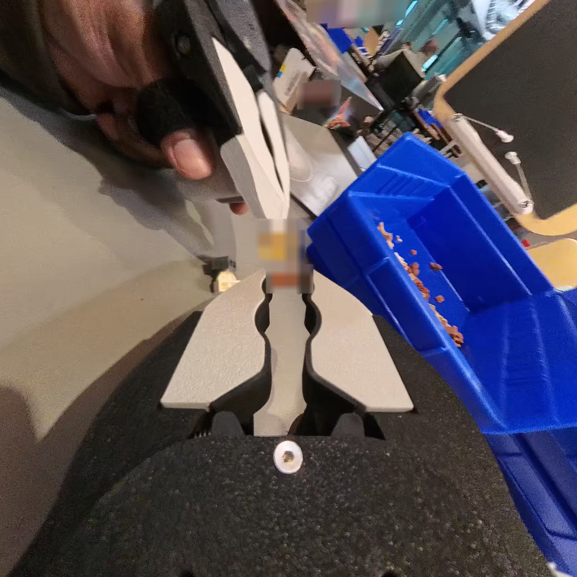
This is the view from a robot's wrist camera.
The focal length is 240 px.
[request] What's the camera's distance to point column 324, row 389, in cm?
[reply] 6.9 cm
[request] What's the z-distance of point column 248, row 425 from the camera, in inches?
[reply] 5.5 in
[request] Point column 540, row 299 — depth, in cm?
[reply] 32.0 cm
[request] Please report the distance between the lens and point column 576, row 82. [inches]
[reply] 14.4 in
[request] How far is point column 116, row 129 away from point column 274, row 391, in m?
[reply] 0.198 m
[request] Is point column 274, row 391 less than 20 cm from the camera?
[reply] Yes
